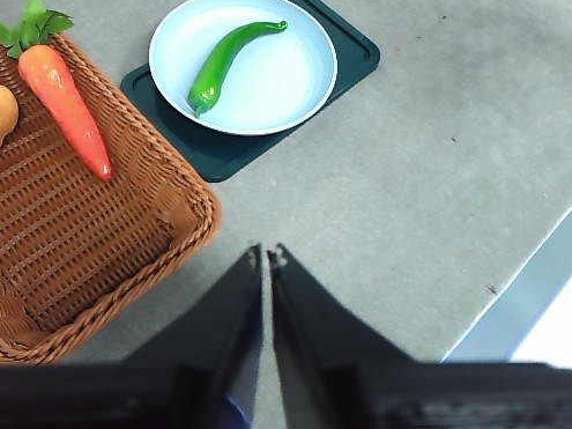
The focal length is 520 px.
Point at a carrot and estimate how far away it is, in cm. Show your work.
Location: (65, 108)
Edges: (25, 12), (109, 159)
Span in pixels = sqrt((109 - 25)**2 + (159 - 12)**2) = 169 px
True span ~ 15.3 cm
Distance = focal length * true span / span in pixels = 520 * 15.3 / 169 = 47.1 cm
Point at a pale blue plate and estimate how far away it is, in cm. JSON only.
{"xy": [296, 97], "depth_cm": 56.9}
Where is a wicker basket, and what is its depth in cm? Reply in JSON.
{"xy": [62, 258], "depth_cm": 44.3}
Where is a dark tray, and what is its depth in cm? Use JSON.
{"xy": [346, 46], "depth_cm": 61.6}
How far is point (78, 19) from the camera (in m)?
0.608
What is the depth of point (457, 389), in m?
0.053
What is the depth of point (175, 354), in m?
0.080
